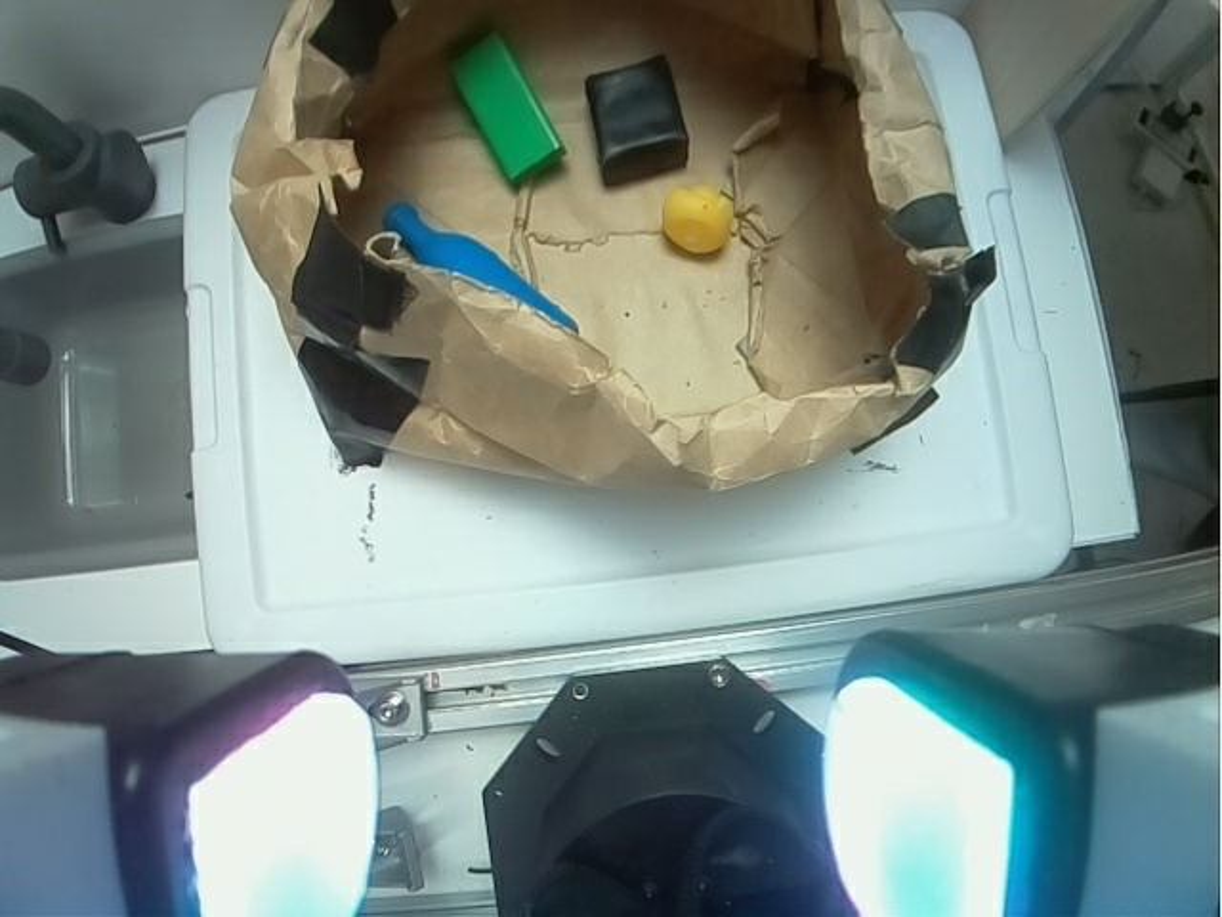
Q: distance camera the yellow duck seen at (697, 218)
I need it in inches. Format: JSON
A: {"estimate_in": 10.8}
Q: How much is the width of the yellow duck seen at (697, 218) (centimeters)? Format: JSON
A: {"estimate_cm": 3.1}
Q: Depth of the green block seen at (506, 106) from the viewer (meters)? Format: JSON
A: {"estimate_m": 0.285}
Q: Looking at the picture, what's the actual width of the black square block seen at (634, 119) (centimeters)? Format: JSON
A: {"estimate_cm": 4.0}
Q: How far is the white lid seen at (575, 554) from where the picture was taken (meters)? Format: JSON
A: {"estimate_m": 0.288}
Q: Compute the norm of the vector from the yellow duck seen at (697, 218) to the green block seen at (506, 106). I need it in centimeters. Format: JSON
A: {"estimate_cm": 10.4}
